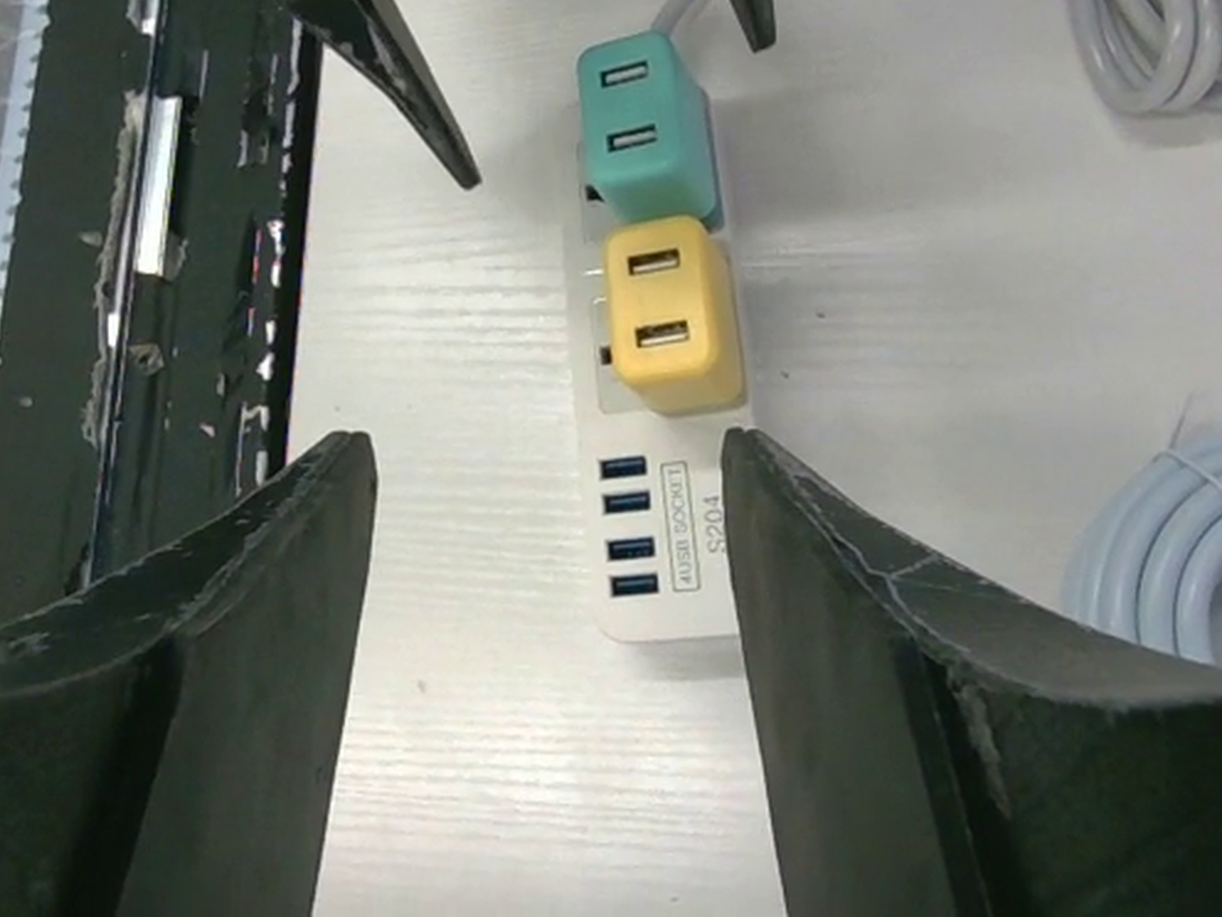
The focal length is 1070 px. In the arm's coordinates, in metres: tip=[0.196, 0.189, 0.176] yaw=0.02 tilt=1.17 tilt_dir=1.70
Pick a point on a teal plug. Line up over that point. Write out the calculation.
Teal plug: pixel (649, 166)
Spot straight below the gripper: (678, 532)
Gap right in the picture ≈ 0.002 m
Gap up in the picture ≈ 0.084 m
Picture right, in the arm's axes = (cos(yaw), sin(yaw)) = (cos(0.02), sin(0.02)) = (1.000, 0.020)
Picture up, in the arm's axes = (-sin(yaw), cos(yaw)) = (-0.020, 1.000)
Move = gap right * picture right + gap up * picture up = 0.002 * (1.000, 0.020) + 0.084 * (-0.020, 1.000) = (0.000, 0.084) m
Target = tip + move = (0.196, 0.189) + (0.000, 0.084) = (0.196, 0.273) m
Distance to move = sqrt(0.000^2 + 0.084^2) = 0.084 m
Already lined up (within 0.02 m)? 0.084 >= 0.02, so no
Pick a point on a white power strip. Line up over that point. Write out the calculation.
White power strip: pixel (649, 454)
Spot straight below the gripper: (678, 532)
Gap right in the picture ≈ -0.008 m
Gap up in the picture ≈ 0.021 m
Picture right, in the arm's axes = (cos(yaw), sin(yaw)) = (cos(0.02), sin(0.02)) = (1.000, 0.020)
Picture up, in the arm's axes = (-sin(yaw), cos(yaw)) = (-0.020, 1.000)
Move = gap right * picture right + gap up * picture up = -0.008 * (1.000, 0.020) + 0.021 * (-0.020, 1.000) = (-0.008, 0.021) m
Target = tip + move = (0.196, 0.189) + (-0.008, 0.021) = (0.188, 0.210) m
Distance to move = sqrt((-0.008)^2 + 0.021^2) = 0.022 m
Already lined up (within 0.02 m)? 0.022 >= 0.02, so no
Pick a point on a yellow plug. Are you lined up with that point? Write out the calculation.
Yellow plug: pixel (663, 262)
Spot straight below the gripper: (678, 532)
Gap right in the picture ≈ 0.004 m
Gap up in the picture ≈ 0.060 m
Picture right, in the arm's axes = (cos(yaw), sin(yaw)) = (cos(0.02), sin(0.02)) = (1.000, 0.020)
Picture up, in the arm's axes = (-sin(yaw), cos(yaw)) = (-0.020, 1.000)
Move = gap right * picture right + gap up * picture up = 0.004 * (1.000, 0.020) + 0.060 * (-0.020, 1.000) = (0.003, 0.060) m
Target = tip + move = (0.196, 0.189) + (0.003, 0.060) = (0.199, 0.249) m
Distance to move = sqrt(0.003^2 + 0.060^2) = 0.060 m
Lined up (within 0.02 m)? 0.060 >= 0.02, so no
